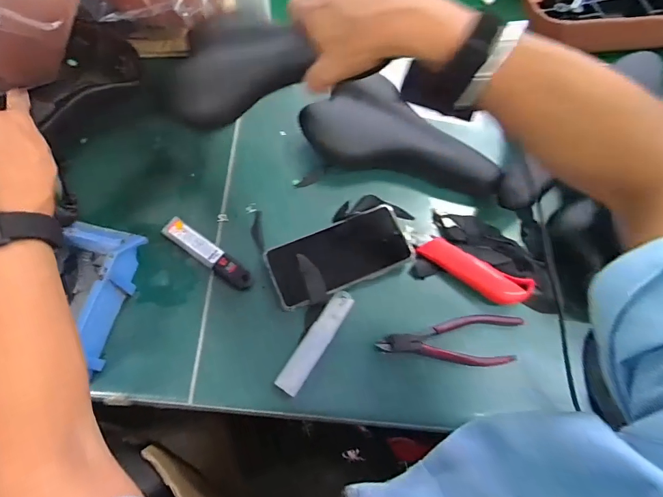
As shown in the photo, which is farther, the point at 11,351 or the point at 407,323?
the point at 407,323

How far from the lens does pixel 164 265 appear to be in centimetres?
48.7

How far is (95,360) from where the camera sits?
42.7 cm

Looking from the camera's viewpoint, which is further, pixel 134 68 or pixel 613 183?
pixel 134 68

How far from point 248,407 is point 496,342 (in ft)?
0.942

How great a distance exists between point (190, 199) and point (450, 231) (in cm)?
33.6

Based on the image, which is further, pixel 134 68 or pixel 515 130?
pixel 134 68

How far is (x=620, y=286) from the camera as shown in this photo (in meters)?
0.253

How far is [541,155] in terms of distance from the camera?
0.343 m

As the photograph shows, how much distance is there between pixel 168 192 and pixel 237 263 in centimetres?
14.6

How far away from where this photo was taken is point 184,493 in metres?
0.449

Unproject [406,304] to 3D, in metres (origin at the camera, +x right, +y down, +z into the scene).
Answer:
(0.088, 0.067, 0.500)

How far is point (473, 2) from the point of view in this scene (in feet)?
2.558

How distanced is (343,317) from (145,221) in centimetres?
27.6

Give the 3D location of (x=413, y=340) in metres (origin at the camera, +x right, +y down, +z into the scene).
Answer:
(0.092, 0.105, 0.478)

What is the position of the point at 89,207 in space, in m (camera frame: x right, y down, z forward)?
(-0.307, -0.051, 0.502)

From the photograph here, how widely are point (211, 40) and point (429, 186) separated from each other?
327 mm

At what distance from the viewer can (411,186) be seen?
57.7cm

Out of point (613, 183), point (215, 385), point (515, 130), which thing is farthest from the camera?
point (215, 385)

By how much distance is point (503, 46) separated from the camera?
273 millimetres

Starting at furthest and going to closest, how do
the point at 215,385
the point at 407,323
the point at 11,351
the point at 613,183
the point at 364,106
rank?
the point at 364,106
the point at 407,323
the point at 215,385
the point at 613,183
the point at 11,351

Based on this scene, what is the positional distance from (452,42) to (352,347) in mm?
331

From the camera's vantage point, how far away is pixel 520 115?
33.6 cm
